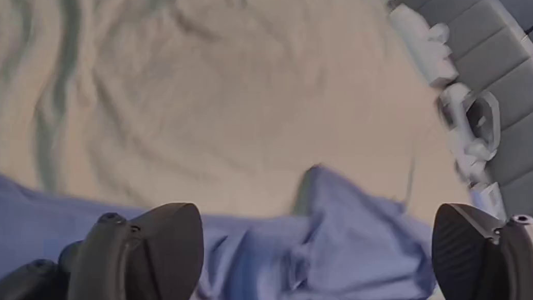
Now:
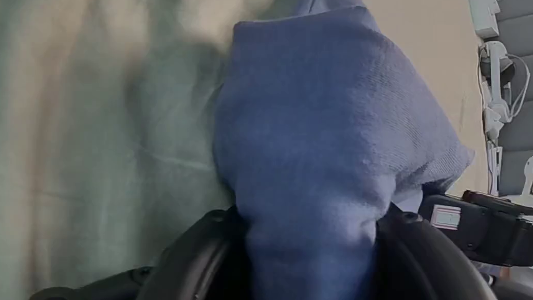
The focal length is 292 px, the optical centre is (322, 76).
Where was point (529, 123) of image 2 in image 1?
[515, 148]
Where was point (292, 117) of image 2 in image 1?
hidden
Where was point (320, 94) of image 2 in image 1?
hidden
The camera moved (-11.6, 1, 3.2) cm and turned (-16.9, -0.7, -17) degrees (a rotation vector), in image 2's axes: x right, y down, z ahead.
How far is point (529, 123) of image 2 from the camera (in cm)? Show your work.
Match in image 1: (515, 148)
Lens distortion: too large to triangulate
Depth by eye ≈ 81.5 cm
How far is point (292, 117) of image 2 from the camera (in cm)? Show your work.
Match in image 1: hidden, so can't triangulate
Depth by eye ≈ 9.6 cm
